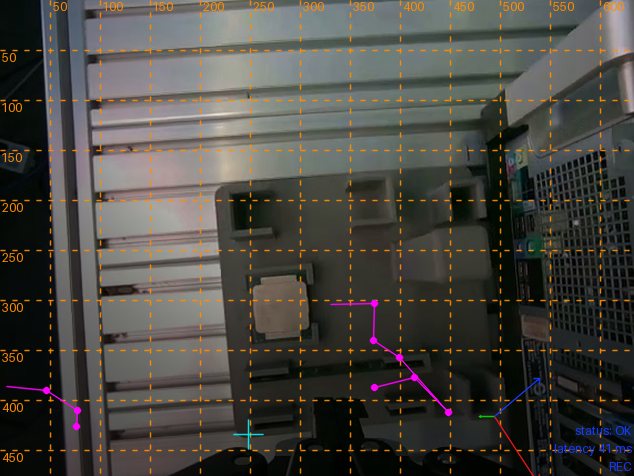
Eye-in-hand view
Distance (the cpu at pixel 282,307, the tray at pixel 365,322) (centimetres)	7.0
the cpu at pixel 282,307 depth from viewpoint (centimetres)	34.3
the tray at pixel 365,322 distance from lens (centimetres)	36.0
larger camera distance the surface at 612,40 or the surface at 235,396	surface at 235,396
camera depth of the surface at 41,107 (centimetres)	114.5
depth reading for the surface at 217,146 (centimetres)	37.0
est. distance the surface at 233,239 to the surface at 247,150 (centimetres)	8.3
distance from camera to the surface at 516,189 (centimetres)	34.7
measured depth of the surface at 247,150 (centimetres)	37.0
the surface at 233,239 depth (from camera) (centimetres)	33.3
